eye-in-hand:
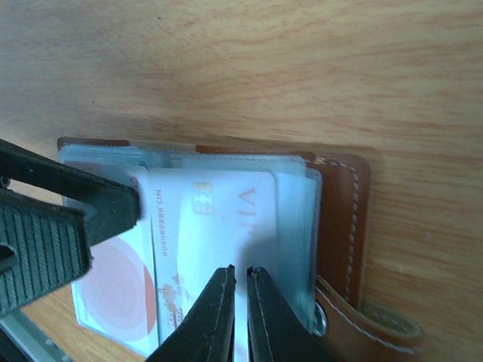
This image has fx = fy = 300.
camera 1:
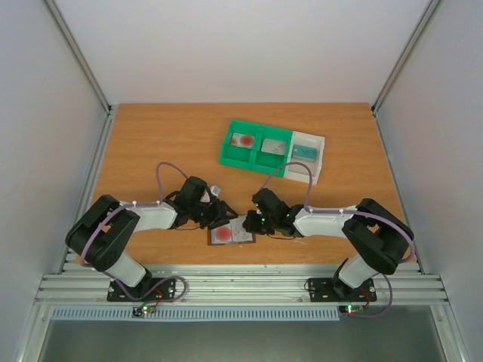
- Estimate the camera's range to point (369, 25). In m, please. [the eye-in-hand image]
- 0.07m.
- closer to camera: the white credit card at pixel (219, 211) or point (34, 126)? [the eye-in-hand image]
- The white credit card at pixel (219, 211).
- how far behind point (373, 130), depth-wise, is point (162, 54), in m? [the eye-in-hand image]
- 0.04m.
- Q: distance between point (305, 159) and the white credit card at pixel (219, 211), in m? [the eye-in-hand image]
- 0.03m.
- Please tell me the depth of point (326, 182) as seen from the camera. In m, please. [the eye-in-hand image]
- 0.08m.
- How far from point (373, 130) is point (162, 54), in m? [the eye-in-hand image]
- 0.08m.
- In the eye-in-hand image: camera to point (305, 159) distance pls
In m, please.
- 0.09m.
